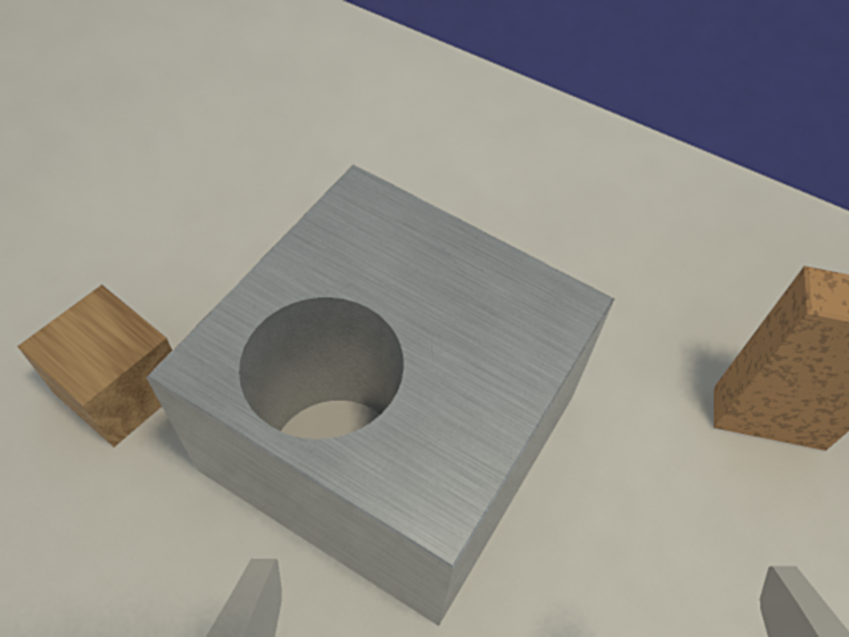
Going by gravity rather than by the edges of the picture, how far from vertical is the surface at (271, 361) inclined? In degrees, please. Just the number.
0
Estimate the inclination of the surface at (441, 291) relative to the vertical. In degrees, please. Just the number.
90
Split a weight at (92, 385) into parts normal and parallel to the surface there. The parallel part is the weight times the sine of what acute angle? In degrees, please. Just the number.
0
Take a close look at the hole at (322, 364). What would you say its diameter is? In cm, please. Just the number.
3.7
